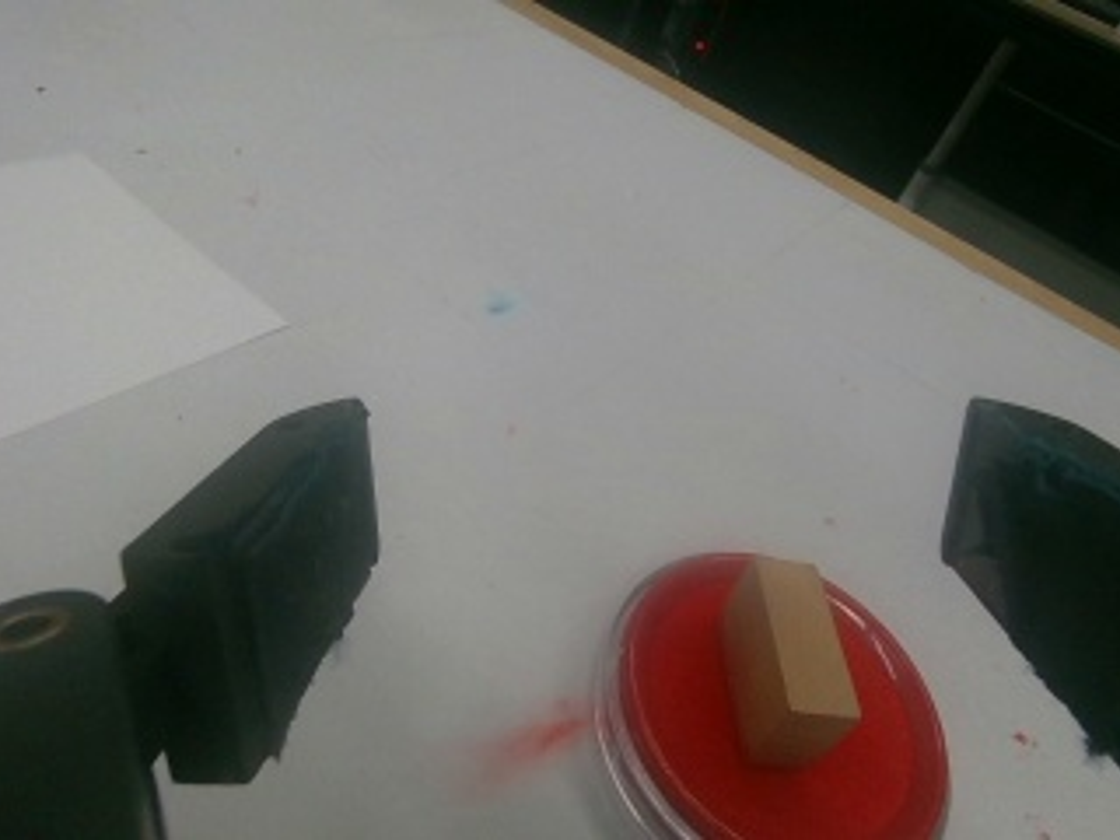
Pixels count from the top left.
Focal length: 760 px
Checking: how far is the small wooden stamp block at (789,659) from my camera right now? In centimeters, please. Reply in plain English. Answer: Looking through the camera, the small wooden stamp block at (789,659) is about 14.2 centimeters away.
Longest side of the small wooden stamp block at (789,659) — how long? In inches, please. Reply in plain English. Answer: The object referred to as the small wooden stamp block at (789,659) is roughly 1.5 inches long.
